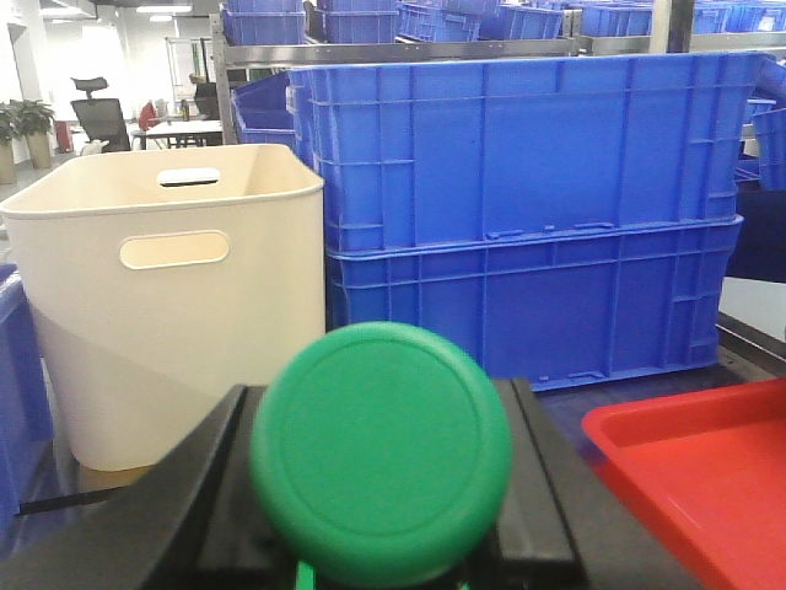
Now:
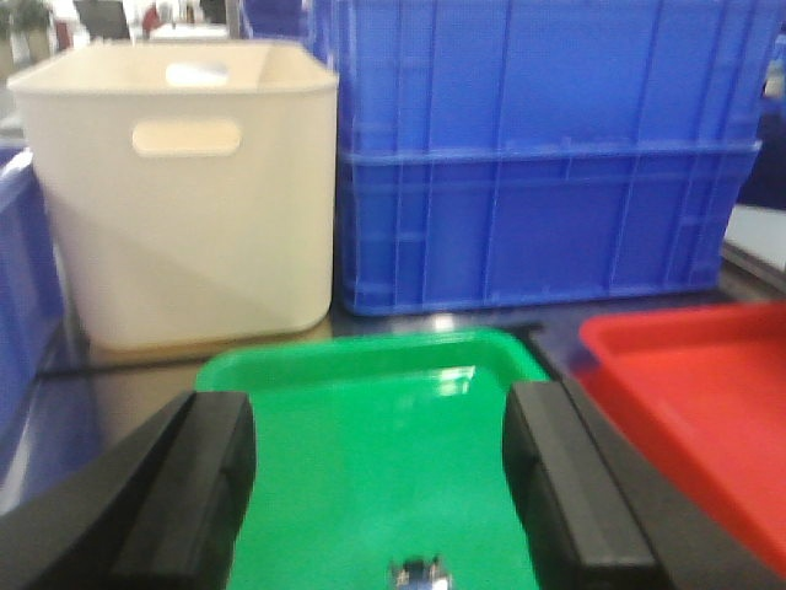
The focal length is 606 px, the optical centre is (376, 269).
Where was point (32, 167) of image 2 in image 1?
[22, 289]
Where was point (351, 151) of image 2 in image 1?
[339, 250]
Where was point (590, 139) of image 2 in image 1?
[573, 224]
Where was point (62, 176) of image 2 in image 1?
[49, 296]
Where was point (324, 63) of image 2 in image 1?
[309, 165]
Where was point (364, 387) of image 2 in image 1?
hidden
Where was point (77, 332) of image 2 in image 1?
[66, 456]
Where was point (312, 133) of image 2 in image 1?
[299, 237]
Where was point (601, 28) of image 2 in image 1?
[573, 121]
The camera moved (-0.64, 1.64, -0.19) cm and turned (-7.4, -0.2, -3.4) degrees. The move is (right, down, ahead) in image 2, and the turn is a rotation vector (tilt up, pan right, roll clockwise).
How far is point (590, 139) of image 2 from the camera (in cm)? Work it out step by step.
Same point in image 1: (573, 224)
Lens distortion: small
Without the rotation = (573, 224) rotated by (7.4, 0.2, 3.4) degrees = (583, 156)
Shift in y = 156 - 139 = 17 px
Pixels from centre = 156 - 269 = -113 px
Depth = (focal length · move down - pixels from centre · move ahead) / shift = (606 · 1.64 - (-113) · (-0.19)) / 17 = (993.84 - 21.47) / 17 = 972.37 / 17 = 57.2 cm
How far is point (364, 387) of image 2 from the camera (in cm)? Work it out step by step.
Same point in image 1: hidden, so can't triangulate
Depth ≈ 49.6 cm
